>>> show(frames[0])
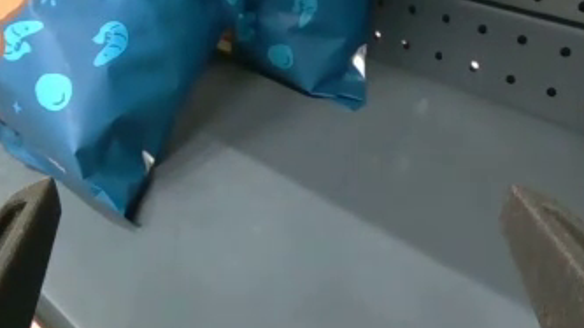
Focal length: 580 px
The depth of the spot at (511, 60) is 34 cm.
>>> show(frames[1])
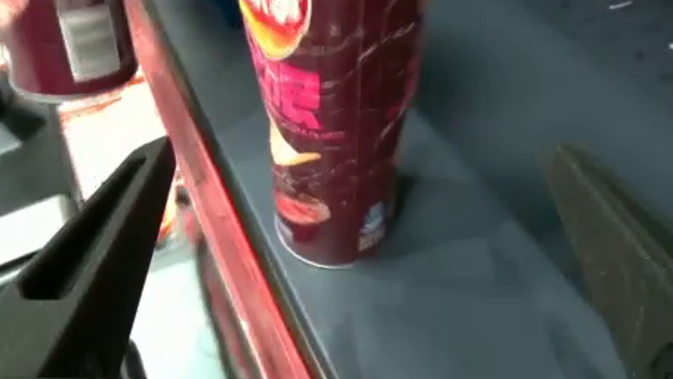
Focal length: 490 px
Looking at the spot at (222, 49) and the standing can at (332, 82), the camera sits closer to the standing can at (332, 82).
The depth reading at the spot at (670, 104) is 31 cm.
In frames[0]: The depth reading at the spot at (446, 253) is 24 cm.
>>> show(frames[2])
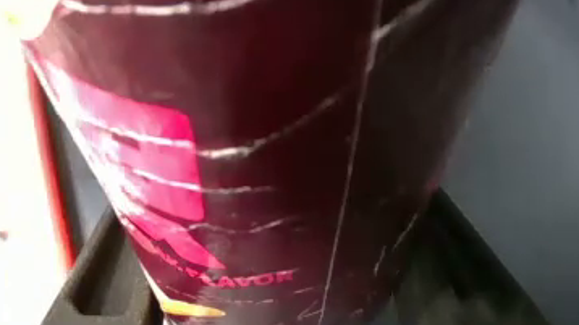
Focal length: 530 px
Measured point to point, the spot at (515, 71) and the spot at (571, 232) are 10 cm apart.
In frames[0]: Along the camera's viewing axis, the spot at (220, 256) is 23 cm out.
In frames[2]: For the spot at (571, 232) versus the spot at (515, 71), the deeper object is the spot at (515, 71).
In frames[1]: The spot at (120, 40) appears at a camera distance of 25 cm.
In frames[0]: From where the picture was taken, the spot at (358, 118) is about 33 cm away.
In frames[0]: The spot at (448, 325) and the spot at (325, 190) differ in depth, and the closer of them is the spot at (448, 325).
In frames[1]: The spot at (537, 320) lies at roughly 24 cm from the camera.
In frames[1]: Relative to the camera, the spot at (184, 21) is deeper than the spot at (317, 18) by 26 cm.
